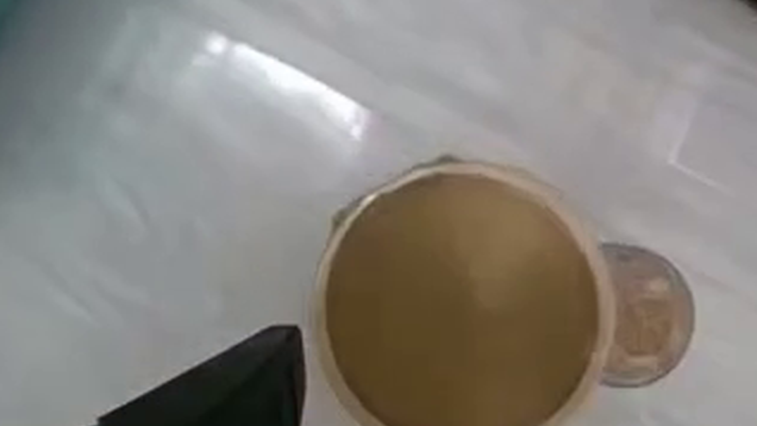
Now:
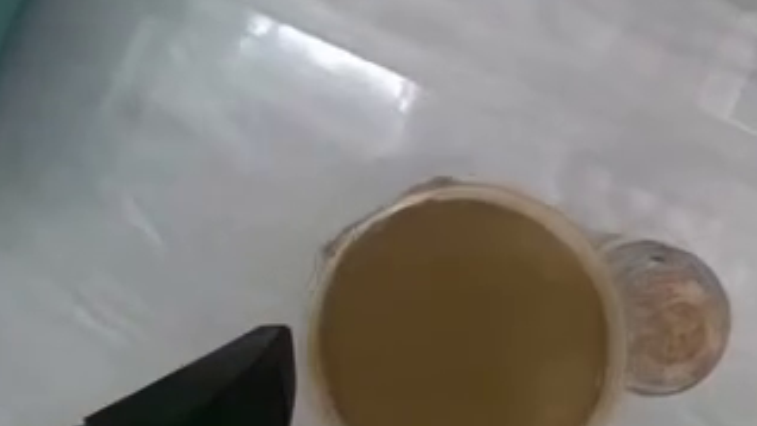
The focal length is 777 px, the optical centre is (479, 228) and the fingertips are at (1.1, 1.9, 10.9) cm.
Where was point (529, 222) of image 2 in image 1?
[529, 201]
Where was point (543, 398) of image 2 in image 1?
[533, 366]
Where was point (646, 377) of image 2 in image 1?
[615, 367]
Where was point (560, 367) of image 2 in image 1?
[550, 337]
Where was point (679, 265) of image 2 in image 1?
[647, 263]
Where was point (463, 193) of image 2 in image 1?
[468, 169]
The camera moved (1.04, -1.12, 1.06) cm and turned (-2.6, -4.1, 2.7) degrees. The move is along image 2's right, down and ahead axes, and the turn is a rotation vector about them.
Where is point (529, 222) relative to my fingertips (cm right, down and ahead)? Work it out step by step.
In image 1: (529, 201)
Lens distortion: small
Without the rotation = (529, 201) rotated by (2.6, 4.1, -2.7) degrees = (583, 162)
Shift in y = 162 - 222 = -60 px
Pixels from centre = 162 - 228 = -66 px
Depth = (focal length * move down - pixels from centre * move ahead) / shift = (777 * (-1.12) - (-66) * 1.06) / (-60) = (-870.24 - (-69.96)) / (-60) = -800.28 / (-60) = 13.3 cm
Right of the camera = (x - centre x) * depth / focal length = (529 - 479) * 13.3 / 777 = 0.9 cm
Down from the camera = (y - centre y) * depth / focal length = (222 - 228) * 13.3 / 777 = -0.1 cm
Offset = (right, down, depth) - fingertips = (0.9, -0.1, 13.3) - (1.1, 1.9, 10.9) = (-0.2, -2.0, 2.4) cm
Between the fingers? no
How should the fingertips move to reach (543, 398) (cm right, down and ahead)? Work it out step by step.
In image 1: (533, 366)
Lens distortion: small
Without the rotation = (533, 366) rotated by (2.6, 4.1, -2.7) degrees = (594, 327)
Shift in y = 327 - 398 = -71 px
Pixels from centre = 327 - 228 = 99 px
Depth = (focal length * move down - pixels from centre * move ahead) / shift = (777 * (-1.12) - 99 * 1.06) / (-71) = (-870.24 - 104.94) / (-71) = -975.18 / (-71) = 13.7 cm
Right of the camera = (x - centre x) * depth / focal length = (543 - 479) * 13.7 / 777 = 1.1 cm
Down from the camera = (y - centre y) * depth / focal length = (398 - 228) * 13.7 / 777 = 3.0 cm
Offset = (right, down, depth) - fingertips = (1.1, 3.0, 13.7) - (1.1, 1.9, 10.9) = (0.0, 1.1, 2.8) cm
Between the fingers? no
